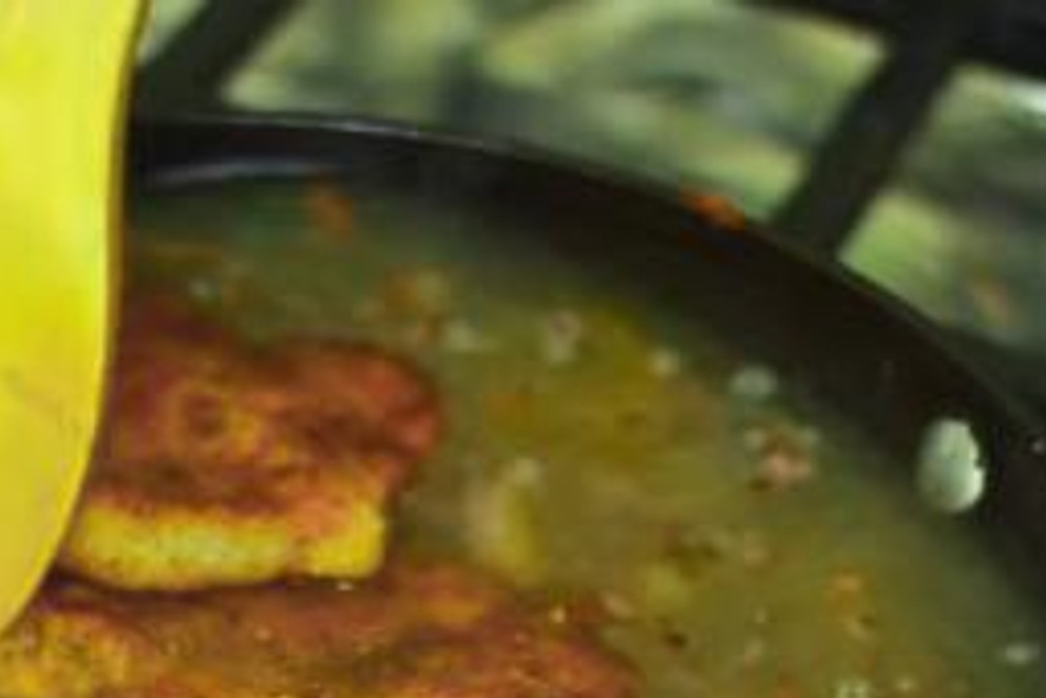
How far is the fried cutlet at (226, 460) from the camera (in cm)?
83.5
